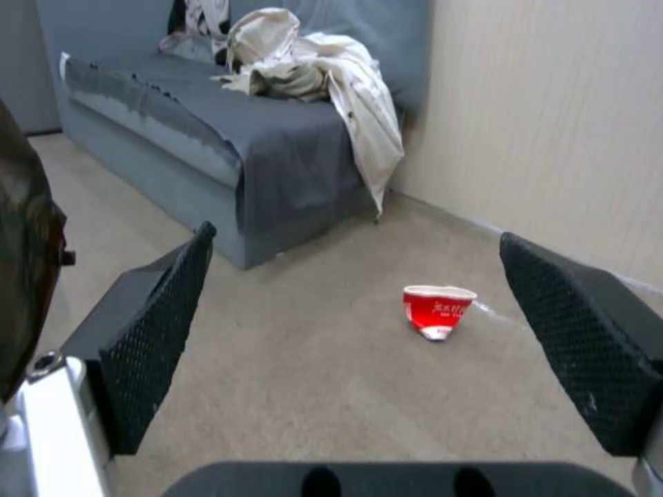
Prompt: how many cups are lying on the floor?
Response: there is one cup on the floor.

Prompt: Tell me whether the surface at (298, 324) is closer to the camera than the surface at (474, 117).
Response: yes

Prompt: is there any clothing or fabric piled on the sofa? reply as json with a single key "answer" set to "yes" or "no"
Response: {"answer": "yes"}

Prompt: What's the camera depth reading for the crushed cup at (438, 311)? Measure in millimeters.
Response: around 728mm

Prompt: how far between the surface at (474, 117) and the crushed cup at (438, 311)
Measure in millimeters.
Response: around 657mm

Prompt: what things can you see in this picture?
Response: there's a grey-blue sofa with cream fabric heaped on it, a red and white cup on the floor, a pale wall, a dark shiny object at the left edge and the black gripper fingers.

